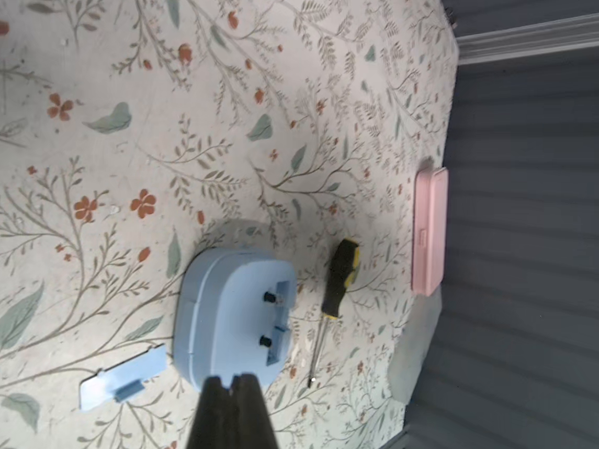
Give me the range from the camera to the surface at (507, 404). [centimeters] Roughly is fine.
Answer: Somewhere near 70 centimeters.
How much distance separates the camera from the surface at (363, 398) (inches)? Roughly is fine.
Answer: The surface at (363, 398) sits about 21 inches away.
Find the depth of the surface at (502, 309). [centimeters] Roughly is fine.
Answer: Around 72 centimeters.
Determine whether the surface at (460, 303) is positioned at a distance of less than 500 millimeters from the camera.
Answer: no
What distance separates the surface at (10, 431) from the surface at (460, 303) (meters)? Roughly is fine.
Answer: The distance is about 0.74 meters.
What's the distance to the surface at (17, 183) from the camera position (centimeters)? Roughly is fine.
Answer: Looks like 14 centimeters.
